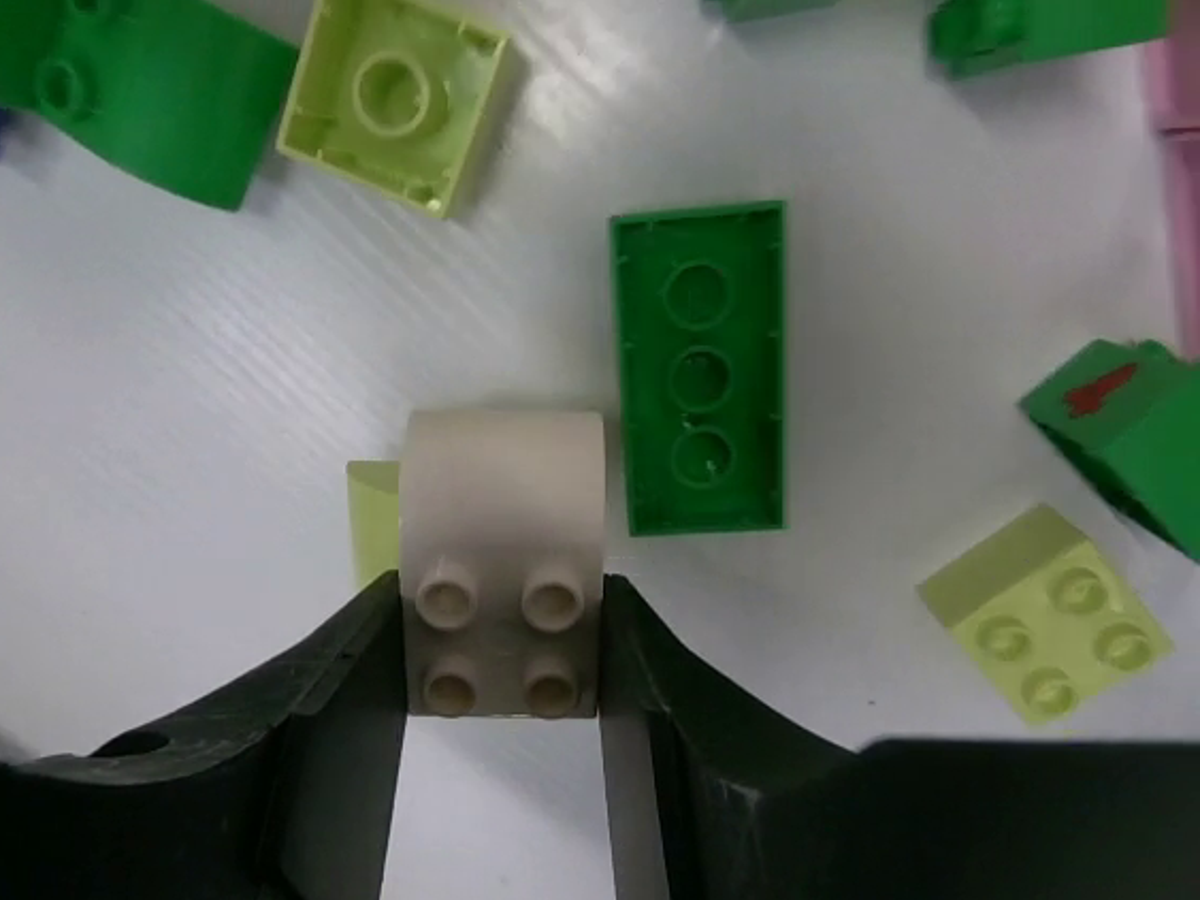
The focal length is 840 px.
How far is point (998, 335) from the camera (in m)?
0.165
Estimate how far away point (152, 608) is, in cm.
21.1
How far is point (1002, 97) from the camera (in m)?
0.151
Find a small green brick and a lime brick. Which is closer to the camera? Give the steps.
Small green brick: pixel (994, 22), depth ≈ 12.5 cm
Lime brick: pixel (1032, 602), depth ≈ 16.5 cm
Compare the depths: 12.5 < 16.5
Closer to the camera: small green brick
